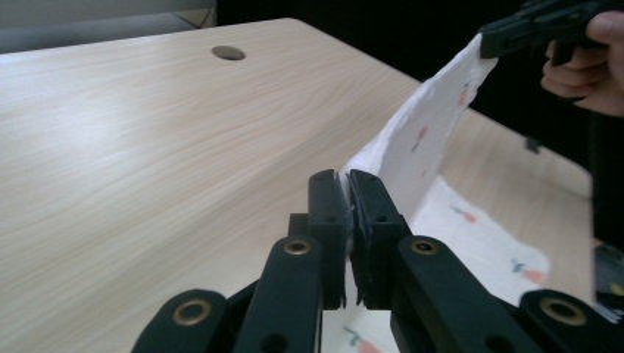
Which would the camera see as farther away: the surface at (118, 302) or the surface at (142, 141)?
surface at (142, 141)
I'm checking: the surface at (548, 38) further than 60cm from the camera?
no
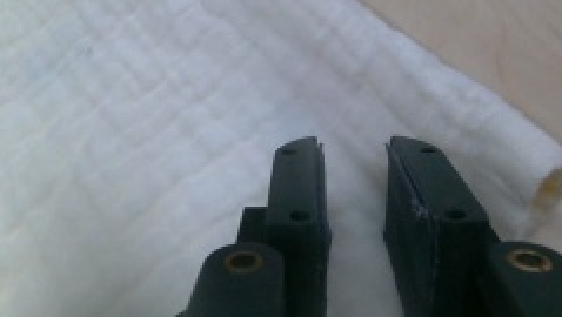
Which would the camera see as farther away: the surface at (161, 71) or the surface at (457, 287)?
surface at (161, 71)
I'm checking: the surface at (306, 170) further than 20cm from the camera?
no
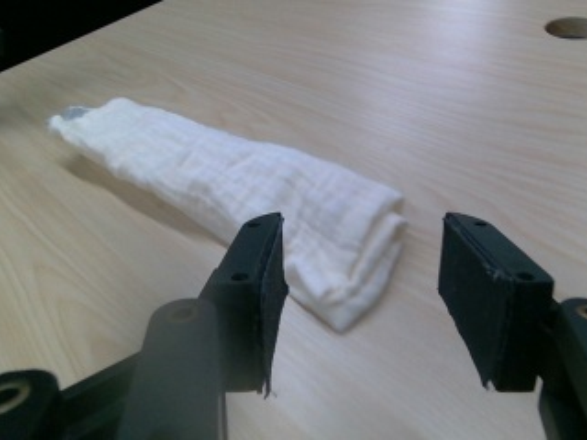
Which would the camera see as farther away: the surface at (221, 176) or the surface at (461, 362)?
surface at (221, 176)
I'm checking: the surface at (474, 268) further than 3cm from the camera?
yes
